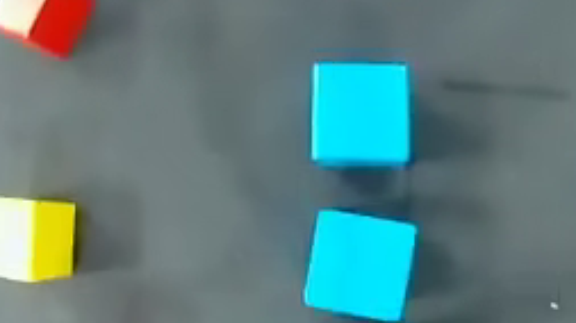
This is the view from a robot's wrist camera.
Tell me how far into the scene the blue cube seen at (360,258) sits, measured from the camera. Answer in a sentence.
The blue cube seen at (360,258) sits about 5.6 in away.
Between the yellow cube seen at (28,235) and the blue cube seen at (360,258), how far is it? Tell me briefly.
Close to 4.7 in.
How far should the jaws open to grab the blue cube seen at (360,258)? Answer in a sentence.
That'd be about 1.2 in.
